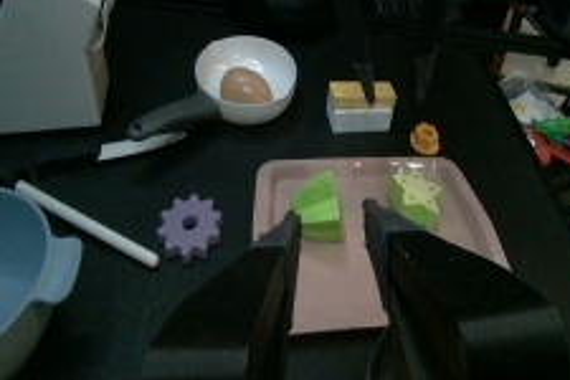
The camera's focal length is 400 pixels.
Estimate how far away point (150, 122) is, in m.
0.37
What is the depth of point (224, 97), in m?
0.42
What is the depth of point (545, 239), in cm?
39.3
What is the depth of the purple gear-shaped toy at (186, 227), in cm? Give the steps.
Real size ≈ 4.7 cm
Edges: (165, 222), (219, 237)
Apparent size = √((219 − 165)² + (237 − 222)²) = 56 px
Depth = focal length × real size / apparent size = 400 × 4.7 / 56 = 33.6 cm
